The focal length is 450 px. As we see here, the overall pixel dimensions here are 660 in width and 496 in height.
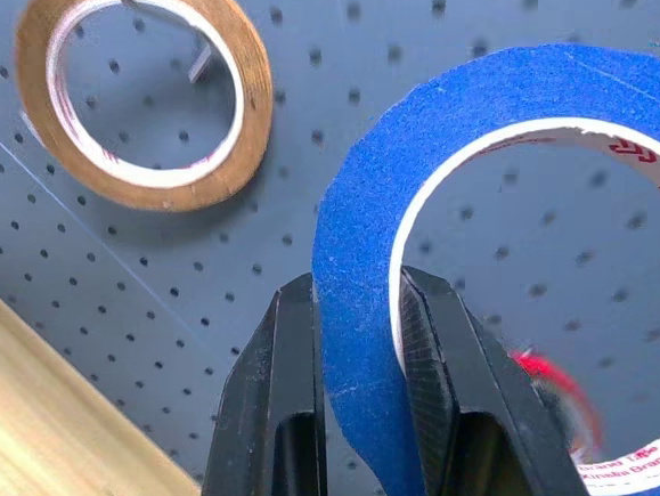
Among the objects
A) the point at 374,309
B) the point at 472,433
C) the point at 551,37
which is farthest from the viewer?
the point at 551,37

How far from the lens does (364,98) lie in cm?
18.6

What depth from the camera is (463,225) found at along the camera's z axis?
0.197 meters

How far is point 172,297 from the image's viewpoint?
0.243 metres

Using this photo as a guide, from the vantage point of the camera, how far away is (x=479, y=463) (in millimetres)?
64

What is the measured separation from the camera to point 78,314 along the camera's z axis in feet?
0.866

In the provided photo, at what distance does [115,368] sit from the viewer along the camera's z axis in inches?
10.81

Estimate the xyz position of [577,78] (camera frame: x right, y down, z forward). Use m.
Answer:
(0.051, -0.035, 0.094)

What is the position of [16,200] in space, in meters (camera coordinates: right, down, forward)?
(-0.179, -0.027, 0.248)

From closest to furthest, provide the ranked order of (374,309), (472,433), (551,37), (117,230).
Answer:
(472,433)
(374,309)
(551,37)
(117,230)

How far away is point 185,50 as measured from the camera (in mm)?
194

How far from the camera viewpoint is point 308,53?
183 millimetres

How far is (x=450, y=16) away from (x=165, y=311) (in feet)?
0.657

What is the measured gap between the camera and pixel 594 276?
195 mm

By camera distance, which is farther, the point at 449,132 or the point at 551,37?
the point at 551,37

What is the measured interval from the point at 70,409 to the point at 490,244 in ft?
0.897

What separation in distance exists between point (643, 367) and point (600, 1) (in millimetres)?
155

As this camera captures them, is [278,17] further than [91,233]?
No

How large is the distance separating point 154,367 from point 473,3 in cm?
24.9

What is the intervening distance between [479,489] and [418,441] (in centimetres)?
1.2

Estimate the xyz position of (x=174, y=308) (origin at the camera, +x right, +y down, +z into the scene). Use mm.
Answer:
(-86, 33, 245)

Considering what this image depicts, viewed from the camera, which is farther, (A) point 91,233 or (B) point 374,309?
(A) point 91,233

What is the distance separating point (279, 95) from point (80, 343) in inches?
7.94
